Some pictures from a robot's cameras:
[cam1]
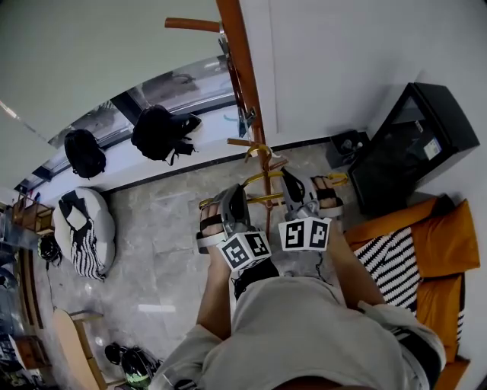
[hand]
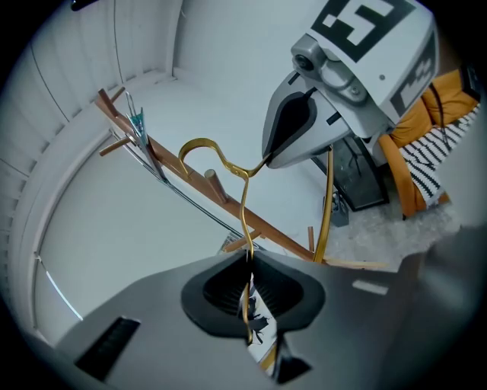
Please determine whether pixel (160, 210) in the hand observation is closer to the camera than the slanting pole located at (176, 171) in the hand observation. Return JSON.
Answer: {"value": false}
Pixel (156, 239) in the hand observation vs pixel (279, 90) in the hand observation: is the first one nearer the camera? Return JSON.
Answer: {"value": false}
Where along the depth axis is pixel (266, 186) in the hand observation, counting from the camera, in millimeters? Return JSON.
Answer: {"value_mm": 994}
